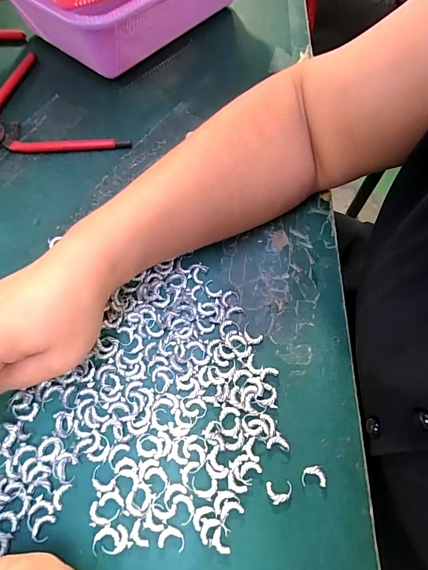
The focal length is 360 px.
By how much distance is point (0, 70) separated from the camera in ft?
1.240

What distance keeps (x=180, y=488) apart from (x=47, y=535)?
78 millimetres

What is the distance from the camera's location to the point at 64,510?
208mm

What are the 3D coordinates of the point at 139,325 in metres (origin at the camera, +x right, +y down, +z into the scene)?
(-0.053, 0.029, 0.257)

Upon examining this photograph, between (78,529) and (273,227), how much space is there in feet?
0.811

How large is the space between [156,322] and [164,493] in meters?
0.109

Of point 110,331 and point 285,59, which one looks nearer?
point 110,331

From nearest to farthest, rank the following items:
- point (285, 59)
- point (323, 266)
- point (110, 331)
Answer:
point (110, 331)
point (323, 266)
point (285, 59)

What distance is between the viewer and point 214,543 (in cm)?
20.1

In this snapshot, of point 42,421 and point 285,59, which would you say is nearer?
point 42,421

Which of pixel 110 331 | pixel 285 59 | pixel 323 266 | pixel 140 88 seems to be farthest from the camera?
pixel 285 59

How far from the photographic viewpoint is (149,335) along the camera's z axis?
0.835 feet

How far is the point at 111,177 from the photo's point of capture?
1.053 ft

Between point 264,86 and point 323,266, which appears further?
point 323,266

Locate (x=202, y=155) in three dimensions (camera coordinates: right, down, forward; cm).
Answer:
(-0.8, -9.0, 24.6)

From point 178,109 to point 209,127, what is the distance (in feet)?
0.437

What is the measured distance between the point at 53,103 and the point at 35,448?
0.322 meters

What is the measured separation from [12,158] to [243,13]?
0.333m

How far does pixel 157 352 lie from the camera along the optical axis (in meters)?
0.249

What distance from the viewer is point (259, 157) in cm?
24.7

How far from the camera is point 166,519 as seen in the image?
0.206 metres

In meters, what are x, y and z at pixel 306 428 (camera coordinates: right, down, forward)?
(0.060, 0.093, 0.231)

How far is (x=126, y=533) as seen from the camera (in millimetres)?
203
